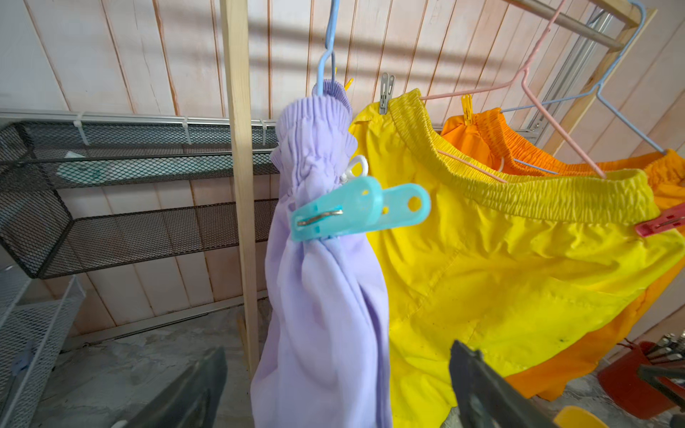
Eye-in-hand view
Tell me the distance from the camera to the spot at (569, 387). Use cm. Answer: ~51.5 cm
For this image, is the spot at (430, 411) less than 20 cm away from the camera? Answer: no
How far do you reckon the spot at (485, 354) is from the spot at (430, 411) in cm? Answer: ~15.0 cm
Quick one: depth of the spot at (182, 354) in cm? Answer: ~45.8 cm
